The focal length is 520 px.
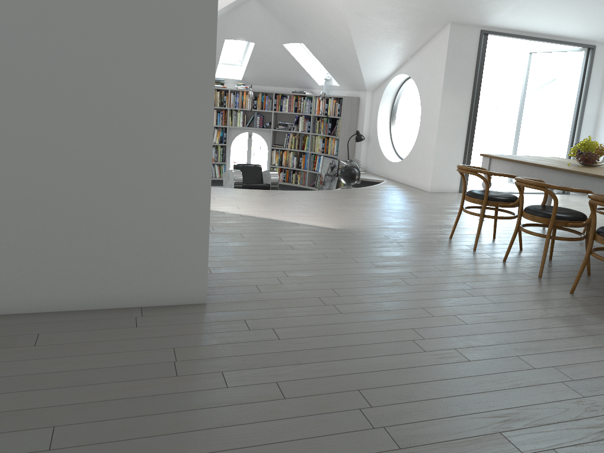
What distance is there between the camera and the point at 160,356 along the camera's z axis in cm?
240

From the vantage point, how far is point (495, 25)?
7.59 metres

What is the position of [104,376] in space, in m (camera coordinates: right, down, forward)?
(-0.83, 0.70, 2.19)

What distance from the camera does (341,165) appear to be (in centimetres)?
1010

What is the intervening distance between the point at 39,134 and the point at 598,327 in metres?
3.30

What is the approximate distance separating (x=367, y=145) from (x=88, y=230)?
7632 millimetres

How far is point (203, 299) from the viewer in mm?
3038

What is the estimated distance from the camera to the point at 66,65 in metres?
2.56

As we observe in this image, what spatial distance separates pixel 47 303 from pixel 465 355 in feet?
7.16

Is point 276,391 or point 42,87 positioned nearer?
point 276,391

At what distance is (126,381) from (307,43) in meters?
8.08

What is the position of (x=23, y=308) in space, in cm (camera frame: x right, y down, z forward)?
(-146, 51, 273)

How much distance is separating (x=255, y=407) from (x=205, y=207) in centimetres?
123

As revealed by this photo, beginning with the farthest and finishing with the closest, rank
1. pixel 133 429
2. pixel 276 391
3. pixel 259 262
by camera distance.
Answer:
pixel 259 262, pixel 276 391, pixel 133 429

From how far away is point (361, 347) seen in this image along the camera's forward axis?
263 cm

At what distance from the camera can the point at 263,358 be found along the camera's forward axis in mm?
2451

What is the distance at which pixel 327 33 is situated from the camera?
26.9 feet

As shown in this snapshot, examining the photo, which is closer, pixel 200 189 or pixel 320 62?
pixel 200 189

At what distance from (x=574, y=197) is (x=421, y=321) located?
21.7 ft

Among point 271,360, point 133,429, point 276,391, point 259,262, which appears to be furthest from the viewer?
point 259,262

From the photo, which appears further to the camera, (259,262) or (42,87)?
(259,262)

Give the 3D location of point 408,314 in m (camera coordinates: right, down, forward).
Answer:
(0.63, 0.62, 3.10)

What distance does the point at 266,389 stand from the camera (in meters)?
2.19
